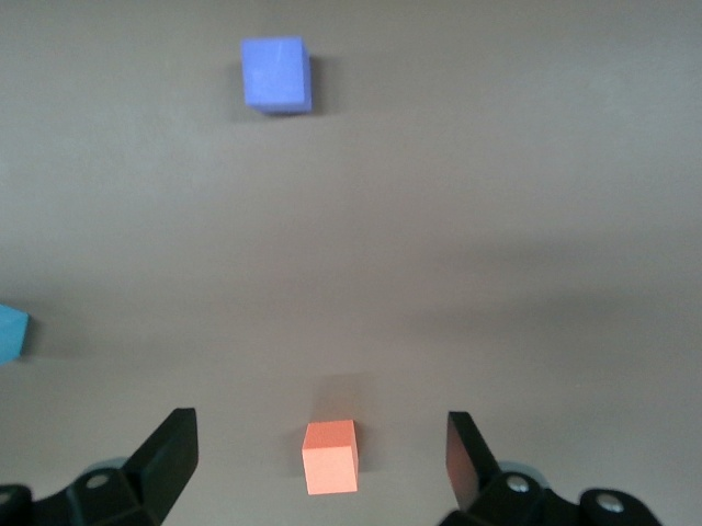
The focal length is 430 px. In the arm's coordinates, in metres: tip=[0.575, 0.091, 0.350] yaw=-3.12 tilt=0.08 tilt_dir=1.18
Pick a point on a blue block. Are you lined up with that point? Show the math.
Blue block: pixel (274, 63)
Where the gripper would land: (351, 258)
Error right in the picture: about -0.069 m
Error up in the picture: about 0.205 m
Picture right, in the arm's axes = (cos(yaw), sin(yaw)) = (cos(-3.12), sin(-3.12)) = (-1.000, -0.022)
Picture up, in the arm's axes = (-sin(yaw), cos(yaw)) = (0.022, -1.000)
Move = error right * picture right + error up * picture up = -0.069 * (-1.000, -0.022) + 0.205 * (0.022, -1.000) = (0.074, -0.203) m
Goal = tip + move = (0.575, 0.091) + (0.074, -0.203) = (0.649, -0.112) m
Distance to move = sqrt(0.074^2 + (-0.203)^2) = 0.216 m
Lined up (within 0.02 m)? 0.216 >= 0.02, so no
